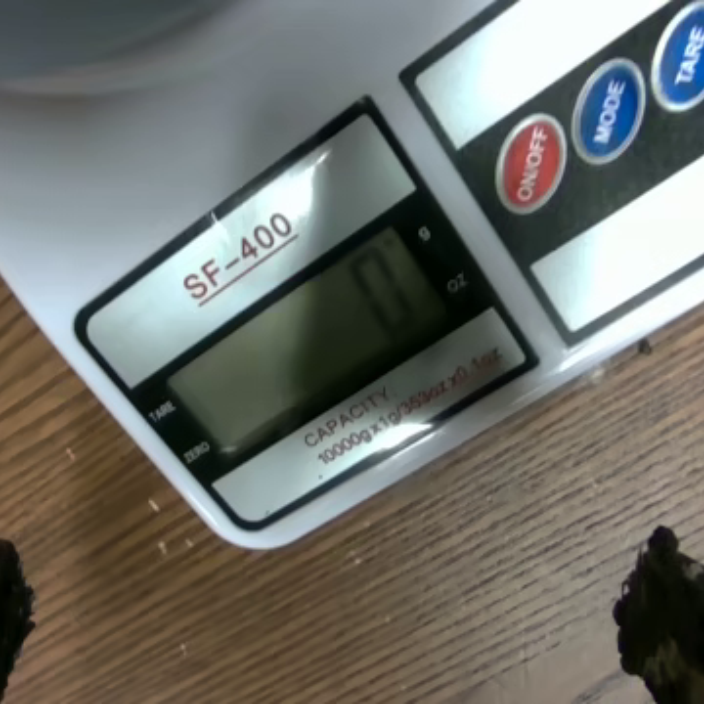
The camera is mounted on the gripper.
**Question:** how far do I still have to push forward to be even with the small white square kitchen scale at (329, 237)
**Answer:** Around 38 mm forward.

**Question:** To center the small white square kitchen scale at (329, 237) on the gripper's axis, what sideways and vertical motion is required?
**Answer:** The gripper should go 1 mm left and 41 mm up.

